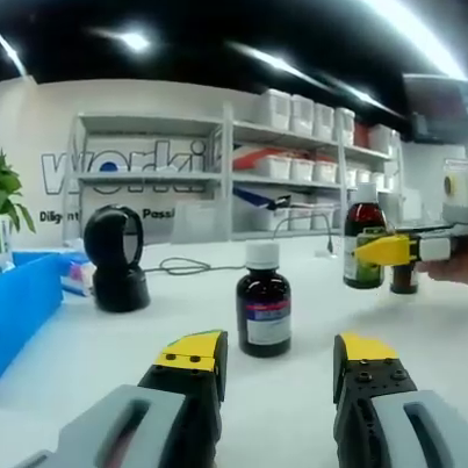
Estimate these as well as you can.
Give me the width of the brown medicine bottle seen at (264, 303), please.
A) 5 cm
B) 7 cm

A

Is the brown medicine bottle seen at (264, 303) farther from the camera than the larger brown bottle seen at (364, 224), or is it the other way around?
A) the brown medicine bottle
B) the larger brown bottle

B

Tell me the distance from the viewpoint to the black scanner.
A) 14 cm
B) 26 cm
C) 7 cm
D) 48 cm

B

